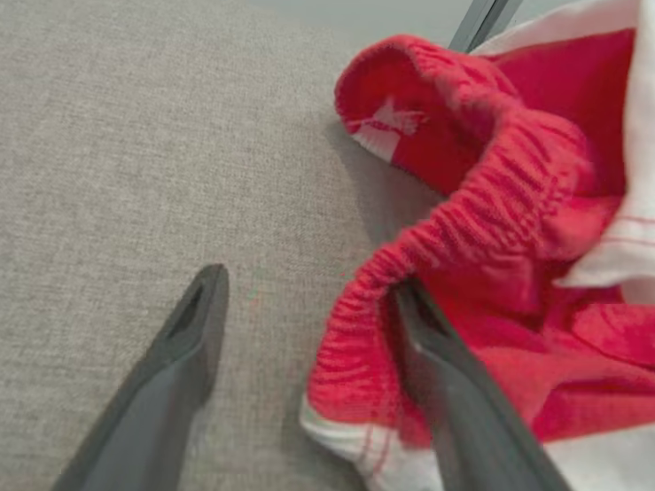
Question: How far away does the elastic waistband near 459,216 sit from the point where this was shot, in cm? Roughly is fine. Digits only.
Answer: 9

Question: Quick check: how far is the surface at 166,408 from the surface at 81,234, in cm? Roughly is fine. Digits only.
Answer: 7

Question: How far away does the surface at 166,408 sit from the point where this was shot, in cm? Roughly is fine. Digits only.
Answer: 7

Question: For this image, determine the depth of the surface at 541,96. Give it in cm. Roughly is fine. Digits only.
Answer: 14

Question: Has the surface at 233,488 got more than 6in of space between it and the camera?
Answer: no

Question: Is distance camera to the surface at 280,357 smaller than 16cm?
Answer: yes

